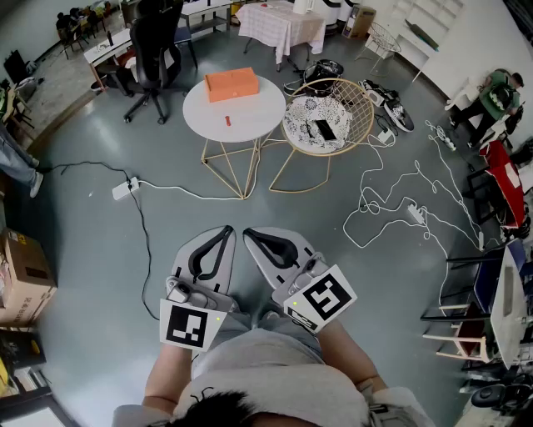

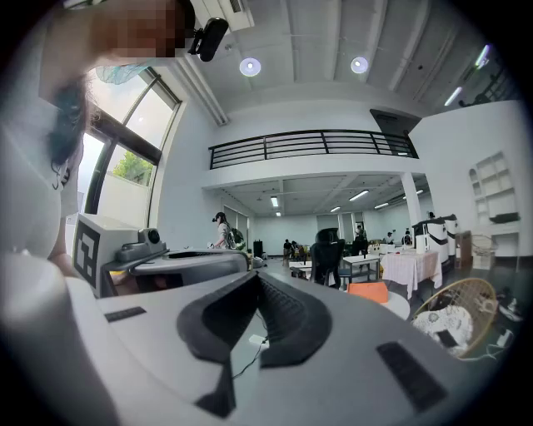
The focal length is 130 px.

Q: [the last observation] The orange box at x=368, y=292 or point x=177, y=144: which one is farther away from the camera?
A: Farther: point x=177, y=144
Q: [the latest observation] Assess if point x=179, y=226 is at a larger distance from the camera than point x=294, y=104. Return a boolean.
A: False
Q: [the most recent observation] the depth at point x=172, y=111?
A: I'd estimate 2.1 m.
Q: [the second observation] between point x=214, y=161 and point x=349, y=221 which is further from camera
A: Point x=349, y=221, I'd say.
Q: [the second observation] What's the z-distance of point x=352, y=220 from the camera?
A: 5.1 m from the camera.
